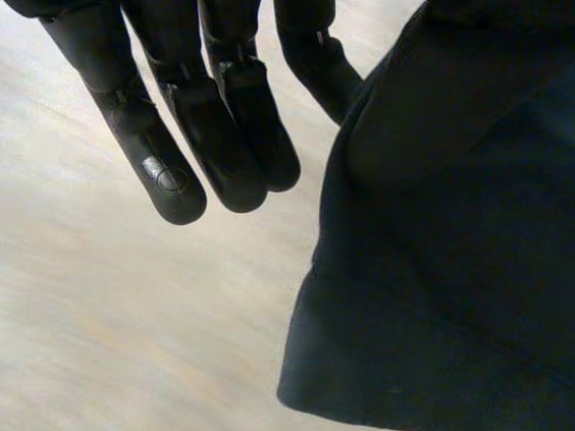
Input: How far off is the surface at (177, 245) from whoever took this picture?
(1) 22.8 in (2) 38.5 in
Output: 1
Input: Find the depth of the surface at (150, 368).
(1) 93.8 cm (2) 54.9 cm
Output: 2
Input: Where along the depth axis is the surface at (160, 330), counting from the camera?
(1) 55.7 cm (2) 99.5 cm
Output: 1
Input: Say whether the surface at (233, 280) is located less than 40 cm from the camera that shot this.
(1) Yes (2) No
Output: 2
